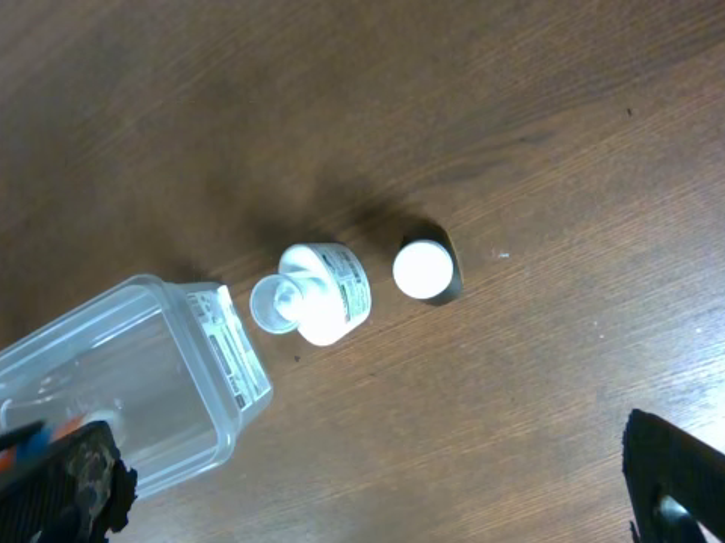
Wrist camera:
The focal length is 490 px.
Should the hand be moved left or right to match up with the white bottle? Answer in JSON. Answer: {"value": "left"}
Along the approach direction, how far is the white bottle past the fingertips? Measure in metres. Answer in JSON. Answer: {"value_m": 0.170}
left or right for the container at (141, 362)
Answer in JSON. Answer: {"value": "left"}
